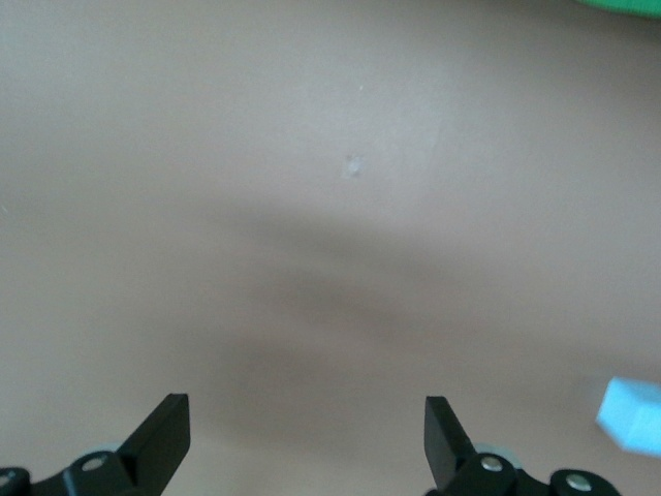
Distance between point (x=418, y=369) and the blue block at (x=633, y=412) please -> 26.6 centimeters
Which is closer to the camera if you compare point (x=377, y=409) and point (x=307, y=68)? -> point (x=307, y=68)
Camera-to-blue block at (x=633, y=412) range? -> 49.7 centimeters
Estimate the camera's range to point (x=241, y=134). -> 50.4 centimeters
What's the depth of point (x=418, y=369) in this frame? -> 55.4 centimeters
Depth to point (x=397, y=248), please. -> 52.1 centimeters
